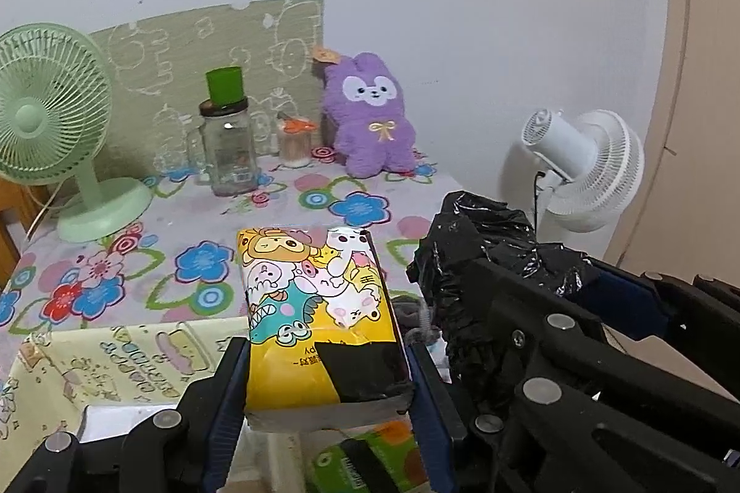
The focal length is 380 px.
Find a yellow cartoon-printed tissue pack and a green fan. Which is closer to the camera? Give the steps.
Yellow cartoon-printed tissue pack: pixel (329, 363), depth ≈ 9.9 cm
Green fan: pixel (37, 99), depth ≈ 31.7 cm
Compare the depths: 9.9 < 31.7
Answer: yellow cartoon-printed tissue pack
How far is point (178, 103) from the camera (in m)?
0.59
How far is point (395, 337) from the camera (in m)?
0.11
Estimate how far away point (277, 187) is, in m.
0.57
